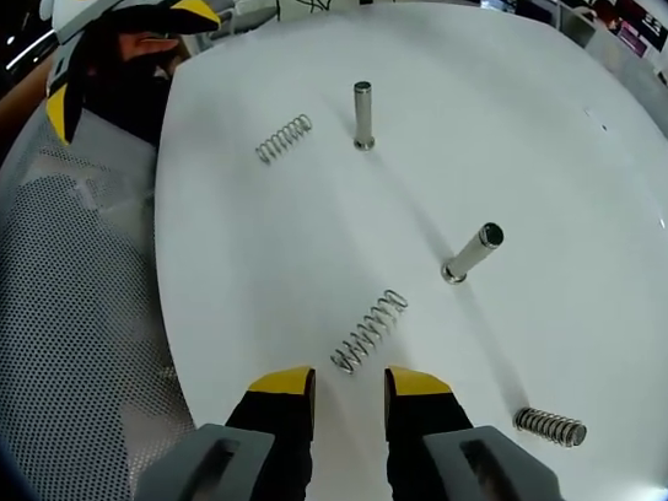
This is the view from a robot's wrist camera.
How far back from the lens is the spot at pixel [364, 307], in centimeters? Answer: approximately 15 centimeters
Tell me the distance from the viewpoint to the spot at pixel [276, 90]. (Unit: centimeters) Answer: approximately 25 centimeters
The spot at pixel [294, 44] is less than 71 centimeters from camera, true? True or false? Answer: true
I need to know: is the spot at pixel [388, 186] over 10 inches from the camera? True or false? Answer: false
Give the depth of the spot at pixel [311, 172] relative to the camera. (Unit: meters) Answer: approximately 0.19 meters
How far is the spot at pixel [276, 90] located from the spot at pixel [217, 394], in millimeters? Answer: approximately 291 millimeters
